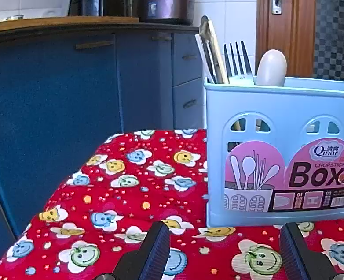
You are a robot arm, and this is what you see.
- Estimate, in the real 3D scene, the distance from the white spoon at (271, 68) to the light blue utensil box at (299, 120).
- 6.8 cm
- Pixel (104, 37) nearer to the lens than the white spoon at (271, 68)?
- no
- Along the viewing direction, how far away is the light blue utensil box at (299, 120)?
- 19.5 cm
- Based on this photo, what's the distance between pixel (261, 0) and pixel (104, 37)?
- 90.4 cm
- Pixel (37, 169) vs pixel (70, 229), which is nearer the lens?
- pixel (70, 229)
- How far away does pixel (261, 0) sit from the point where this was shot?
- 120.9 cm
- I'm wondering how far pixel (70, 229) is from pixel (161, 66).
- 87.1 cm
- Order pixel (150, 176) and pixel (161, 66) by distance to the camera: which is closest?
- pixel (150, 176)
